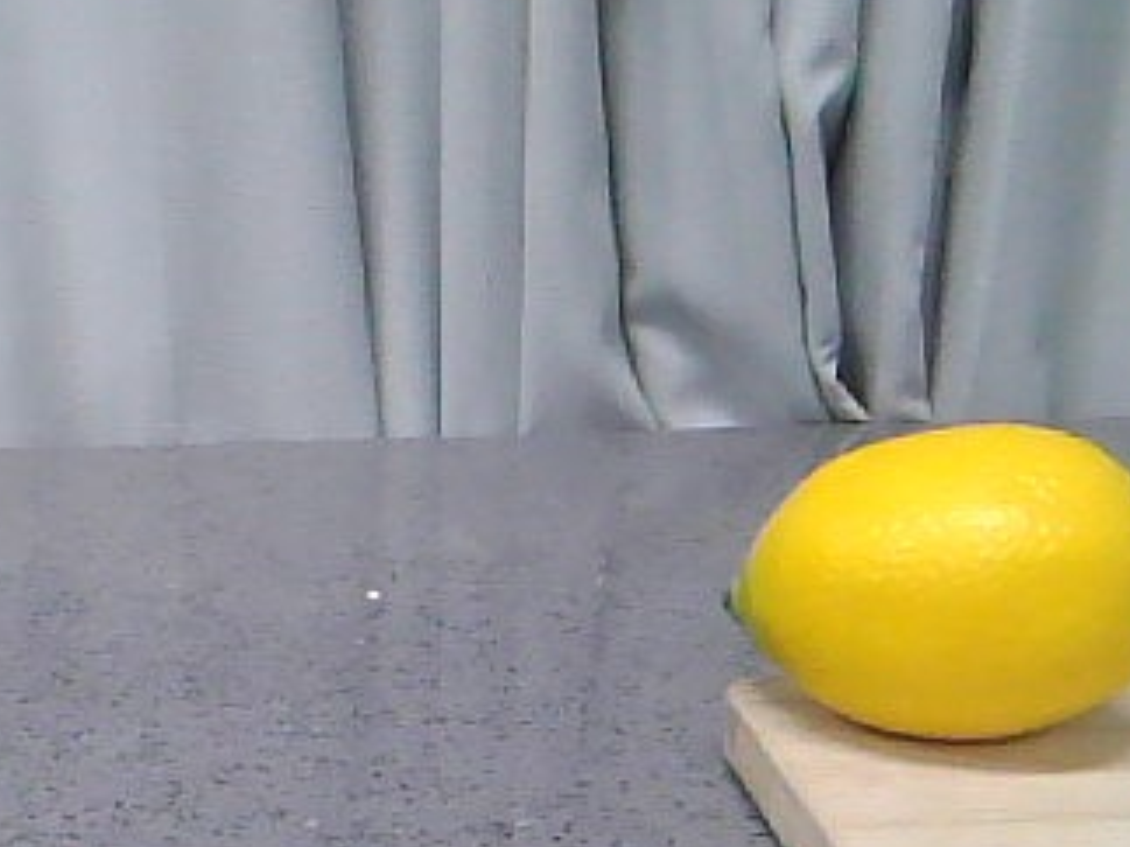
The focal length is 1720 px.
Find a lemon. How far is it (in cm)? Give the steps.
Position in the image: (960, 582)
Endpoints: (839, 709), (1098, 449)
Size in the image = sqrt((1098 - 839)^2 + (709 - 449)^2) = 367 px
True size ≈ 7.4 cm
Depth = focal length * true size / size in the image = 1720 * 7.4 / 367 = 34.7 cm
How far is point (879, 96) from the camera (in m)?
0.68
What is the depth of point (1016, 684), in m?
0.35
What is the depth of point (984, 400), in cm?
73.0
